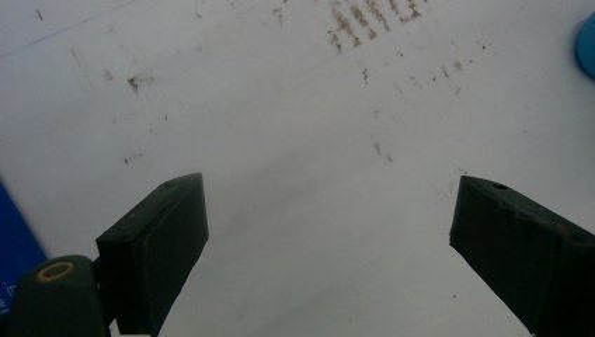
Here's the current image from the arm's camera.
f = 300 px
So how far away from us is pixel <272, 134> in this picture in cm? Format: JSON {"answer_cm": 17.6}
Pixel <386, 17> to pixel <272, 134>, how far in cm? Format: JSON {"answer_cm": 10.1}
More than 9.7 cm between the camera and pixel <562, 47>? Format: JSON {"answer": true}
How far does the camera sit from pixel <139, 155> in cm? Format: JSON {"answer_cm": 16.6}
